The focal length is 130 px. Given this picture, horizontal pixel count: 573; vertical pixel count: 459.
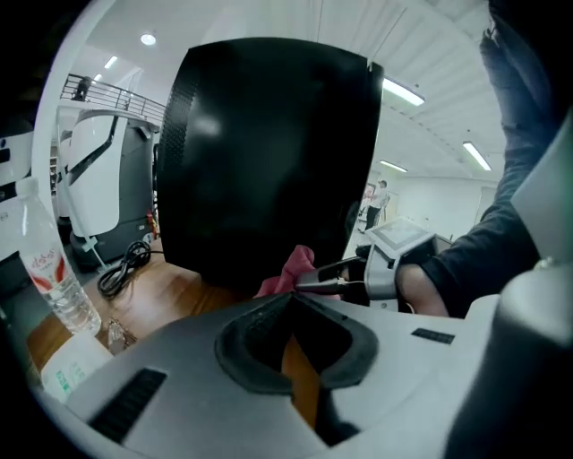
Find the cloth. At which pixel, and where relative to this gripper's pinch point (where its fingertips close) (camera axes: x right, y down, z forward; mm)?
(289, 269), offset (-9, 15, 96)

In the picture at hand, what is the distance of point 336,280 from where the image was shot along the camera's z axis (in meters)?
0.143

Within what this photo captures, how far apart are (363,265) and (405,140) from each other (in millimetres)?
4396

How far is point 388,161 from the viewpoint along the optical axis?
4315 millimetres

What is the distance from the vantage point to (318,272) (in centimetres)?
16.6

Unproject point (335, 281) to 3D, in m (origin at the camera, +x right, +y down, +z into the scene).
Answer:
(0.051, 0.063, 0.143)

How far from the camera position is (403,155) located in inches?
131.87

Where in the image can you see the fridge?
[269,151]

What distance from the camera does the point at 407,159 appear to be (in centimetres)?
340.7

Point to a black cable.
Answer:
(121, 269)

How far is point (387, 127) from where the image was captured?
2.379 m

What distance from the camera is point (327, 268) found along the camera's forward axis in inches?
6.33

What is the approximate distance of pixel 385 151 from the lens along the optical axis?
3677 mm

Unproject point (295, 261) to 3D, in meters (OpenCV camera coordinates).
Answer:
(0.009, 0.056, 0.210)
